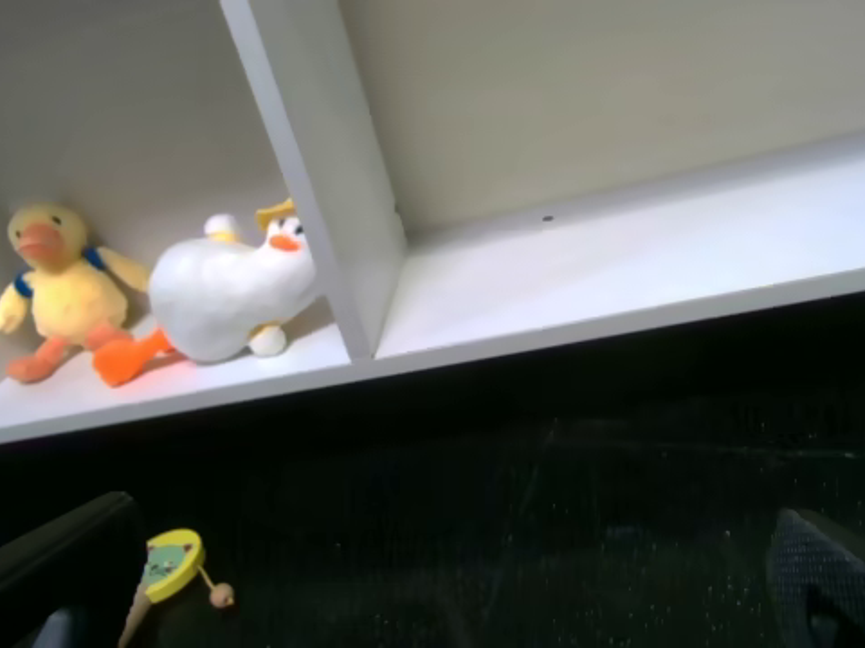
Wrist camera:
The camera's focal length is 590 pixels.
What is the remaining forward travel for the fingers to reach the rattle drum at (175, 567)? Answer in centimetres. approximately 15.2 cm
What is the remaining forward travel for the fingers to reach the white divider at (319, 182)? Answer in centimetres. approximately 21.6 cm
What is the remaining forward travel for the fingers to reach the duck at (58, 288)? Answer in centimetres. approximately 31.6 cm
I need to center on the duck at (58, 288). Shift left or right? left
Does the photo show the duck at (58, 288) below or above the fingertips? above
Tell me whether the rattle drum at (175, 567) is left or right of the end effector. left
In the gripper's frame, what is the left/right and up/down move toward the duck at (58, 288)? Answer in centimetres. 27.5 cm to the left, 10.4 cm down
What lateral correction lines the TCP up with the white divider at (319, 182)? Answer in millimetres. 56 mm to the left
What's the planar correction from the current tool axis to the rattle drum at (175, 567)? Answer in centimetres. 14.4 cm to the left, 20.2 cm down
